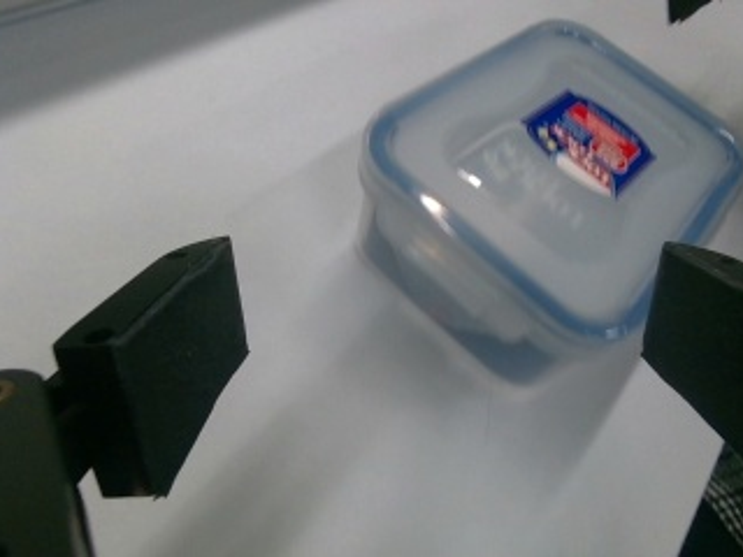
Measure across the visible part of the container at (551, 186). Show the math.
Actual span ~ 12.2 cm
Edges: (428, 315), (640, 66)
Span in the image = sqrt((640 - 428)**2 + (315 - 66)**2) = 327 px
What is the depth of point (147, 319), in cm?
7.0
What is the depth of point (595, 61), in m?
0.184
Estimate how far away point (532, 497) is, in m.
0.146
